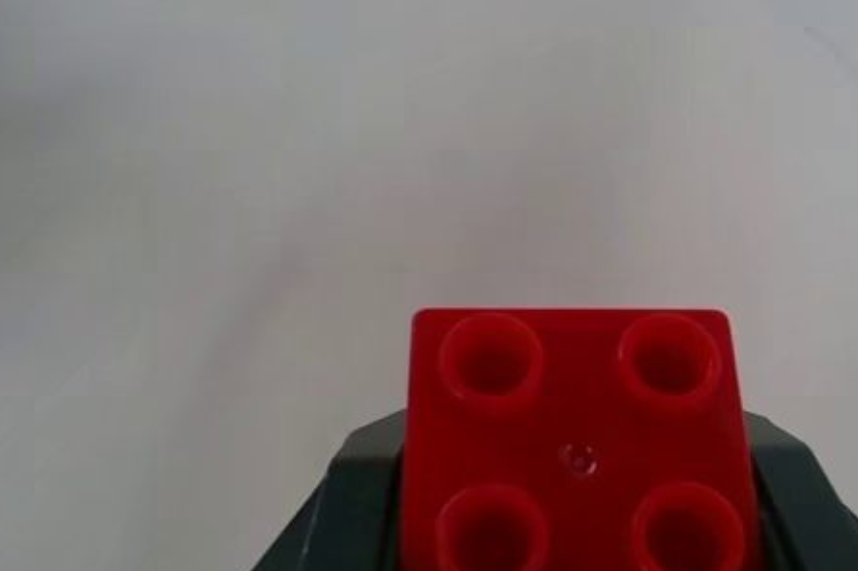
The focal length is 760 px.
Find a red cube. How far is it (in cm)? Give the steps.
Position in the image: (580, 508)
Endpoints: (402, 478), (750, 476)
Span in the image = sqrt((750 - 402)^2 + (478 - 476)^2) = 348 px
Actual span: about 3.2 cm
Depth = focal length * actual span / span in the image = 760 * 3.2 / 348 = 7.0 cm
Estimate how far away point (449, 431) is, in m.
0.070
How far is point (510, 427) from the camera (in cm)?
7.0
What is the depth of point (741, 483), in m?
0.069
